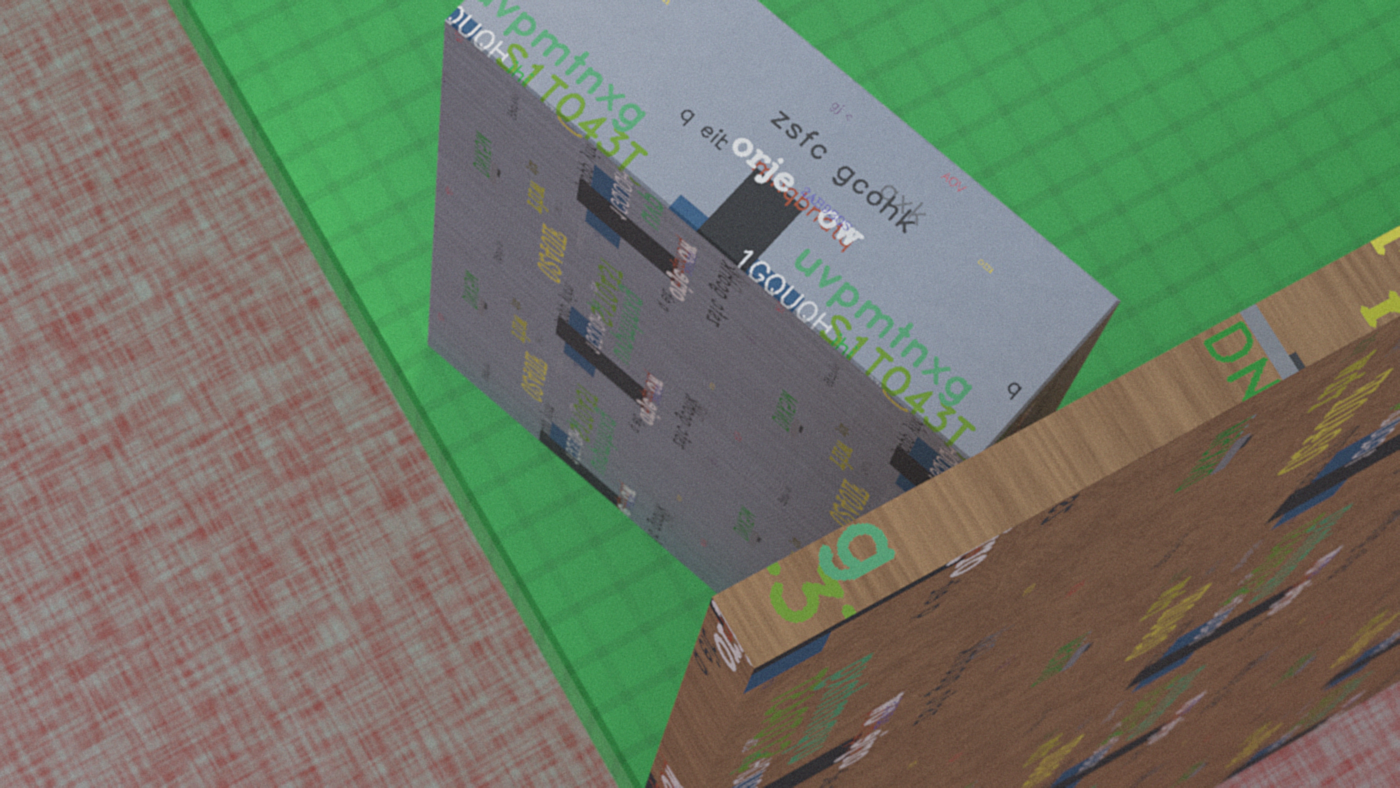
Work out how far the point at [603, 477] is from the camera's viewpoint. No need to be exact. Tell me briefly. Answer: The camera depth at the point at [603, 477] is 116 cm.
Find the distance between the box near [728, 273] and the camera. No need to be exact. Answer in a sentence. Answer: The box near [728, 273] lies at roughly 94 cm from the camera.
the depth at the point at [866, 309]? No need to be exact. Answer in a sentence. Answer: The camera is separated from the point at [866, 309] by 93 cm.
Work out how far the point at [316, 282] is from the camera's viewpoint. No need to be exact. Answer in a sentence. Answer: From the viewpoint of this photo, the point at [316, 282] is 206 cm away.
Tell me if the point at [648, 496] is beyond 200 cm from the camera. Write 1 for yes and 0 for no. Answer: 0
